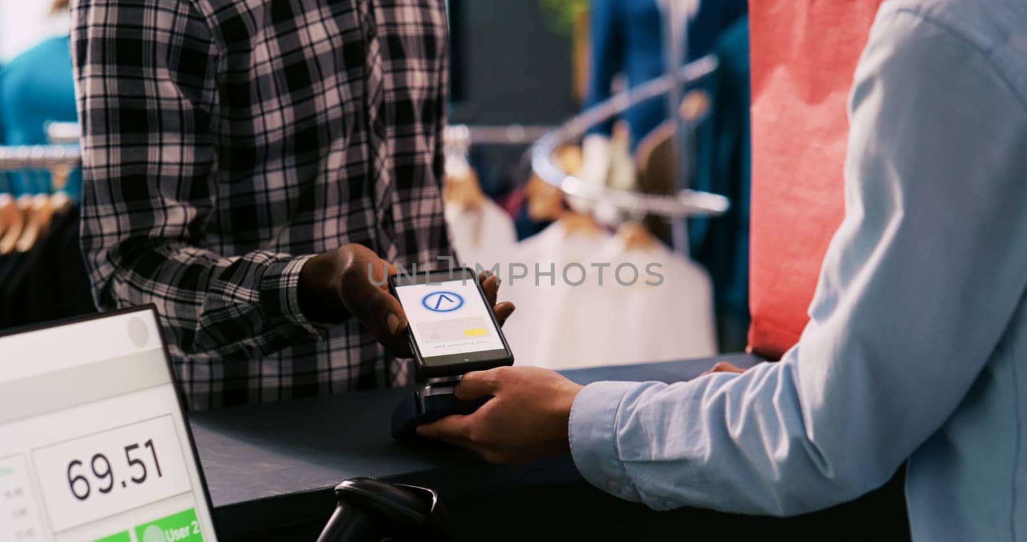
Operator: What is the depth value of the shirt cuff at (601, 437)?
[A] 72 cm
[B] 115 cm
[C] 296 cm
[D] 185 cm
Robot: [B] 115 cm
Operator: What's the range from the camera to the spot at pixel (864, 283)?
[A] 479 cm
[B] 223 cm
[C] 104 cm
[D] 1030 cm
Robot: [C] 104 cm
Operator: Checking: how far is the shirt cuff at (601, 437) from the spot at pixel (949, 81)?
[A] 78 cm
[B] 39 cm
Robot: [B] 39 cm
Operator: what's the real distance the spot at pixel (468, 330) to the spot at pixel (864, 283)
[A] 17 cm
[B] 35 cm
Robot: [B] 35 cm
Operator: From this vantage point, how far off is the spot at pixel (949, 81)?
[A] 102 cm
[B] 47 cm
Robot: [A] 102 cm
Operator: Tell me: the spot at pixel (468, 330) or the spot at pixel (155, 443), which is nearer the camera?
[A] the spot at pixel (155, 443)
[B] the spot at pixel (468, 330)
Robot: [A] the spot at pixel (155, 443)
